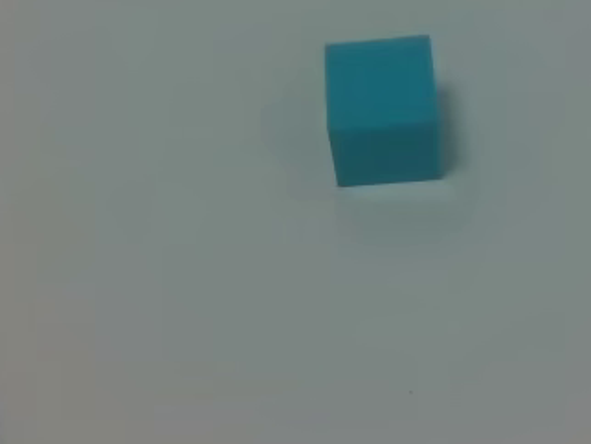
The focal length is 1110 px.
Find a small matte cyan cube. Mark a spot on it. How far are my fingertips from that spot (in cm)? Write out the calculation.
Where the fingertips would meet: pixel (357, 377), depth ≈ 12.0 cm
Small matte cyan cube: pixel (384, 111), depth ≈ 40.8 cm
Ahead = object depth - fingertip depth = 40.8 - 12.0 = 28.8 cm
Right of the fingertips ≈ 1.6 cm
Down from the fingertips ≈ -2.5 cm
Straight-line distance = sqrt(ahead^2 + right^2 + down^2) = sqrt(28.8^2 + 1.6^2 + (-2.5)^2) = 29.0 cm
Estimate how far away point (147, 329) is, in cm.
40.6
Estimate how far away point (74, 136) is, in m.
0.462
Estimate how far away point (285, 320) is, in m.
0.404
